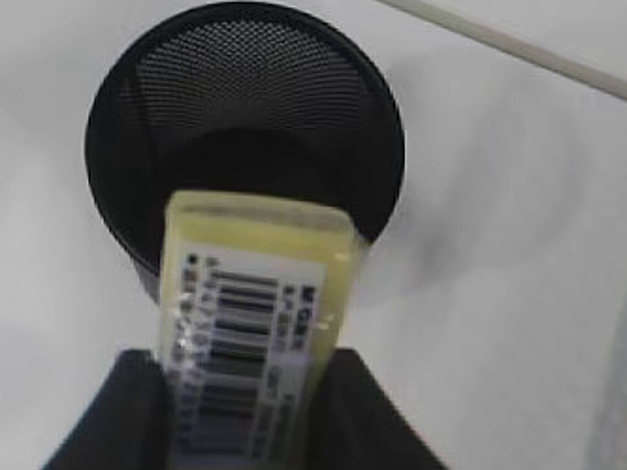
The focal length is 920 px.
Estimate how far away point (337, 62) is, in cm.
25.7
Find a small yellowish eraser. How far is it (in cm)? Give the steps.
Position in the image: (260, 267)
Edges: (161, 326), (334, 349)
Size in the image = sqrt((334 - 161)^2 + (349 - 326)^2) = 175 px
Real size: about 2.0 cm
Distance from the camera = focal length * real size / size in the image = 920 * 2.0 / 175 = 10.5 cm
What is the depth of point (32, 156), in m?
0.35
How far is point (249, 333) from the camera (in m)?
0.11
